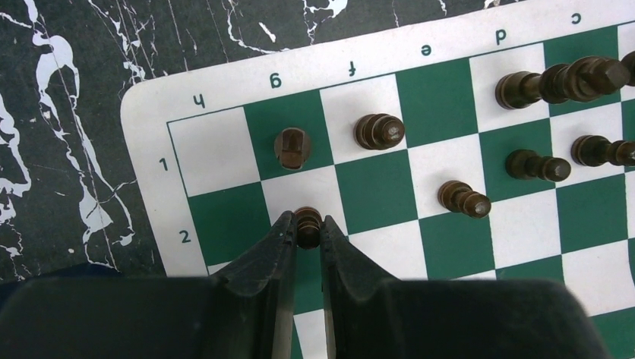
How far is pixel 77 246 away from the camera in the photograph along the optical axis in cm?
16.2

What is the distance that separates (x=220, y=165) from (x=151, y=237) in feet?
0.170

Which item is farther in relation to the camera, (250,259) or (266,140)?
(266,140)

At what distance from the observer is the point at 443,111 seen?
0.529ft

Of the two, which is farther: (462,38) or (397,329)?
(462,38)

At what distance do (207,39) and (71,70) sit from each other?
0.215 feet

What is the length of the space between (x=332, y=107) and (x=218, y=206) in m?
0.074

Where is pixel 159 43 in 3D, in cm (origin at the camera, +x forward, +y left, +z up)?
(15.1, 7.3, 6.3)

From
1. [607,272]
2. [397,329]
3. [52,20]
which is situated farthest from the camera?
[607,272]

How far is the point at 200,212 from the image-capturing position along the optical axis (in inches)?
6.38

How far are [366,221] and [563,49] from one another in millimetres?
127

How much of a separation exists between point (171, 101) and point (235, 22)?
0.048m

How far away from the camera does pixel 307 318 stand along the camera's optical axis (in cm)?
17.3

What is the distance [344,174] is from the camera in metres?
0.163

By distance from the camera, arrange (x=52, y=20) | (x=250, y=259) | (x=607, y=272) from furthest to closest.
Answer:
(x=607, y=272) → (x=52, y=20) → (x=250, y=259)

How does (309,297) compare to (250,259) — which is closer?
(250,259)

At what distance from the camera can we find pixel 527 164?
157mm

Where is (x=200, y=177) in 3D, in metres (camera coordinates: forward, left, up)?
(0.160, 0.057, 0.001)

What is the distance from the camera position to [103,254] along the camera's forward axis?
0.164 m

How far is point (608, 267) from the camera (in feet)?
0.584

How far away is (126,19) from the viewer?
14.9cm

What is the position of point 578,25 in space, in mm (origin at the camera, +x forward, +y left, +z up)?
(159, -126, 74)

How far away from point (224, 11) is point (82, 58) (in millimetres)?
70
